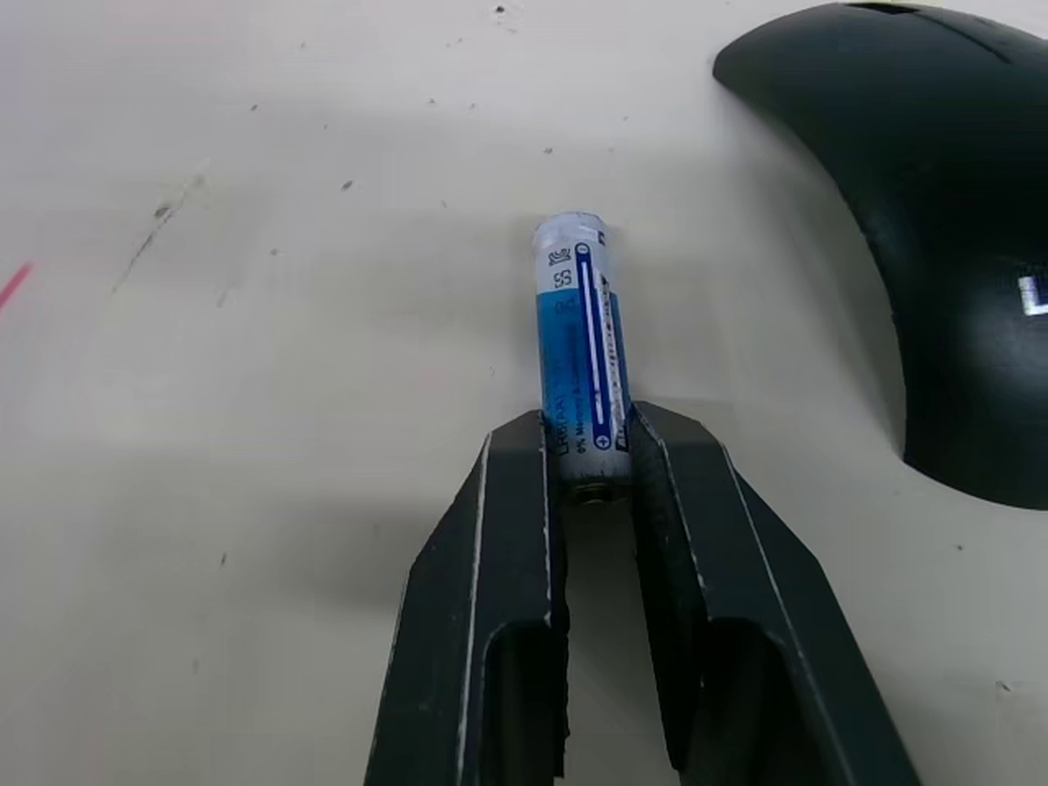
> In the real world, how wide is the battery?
0.013 m
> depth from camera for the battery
0.100 m
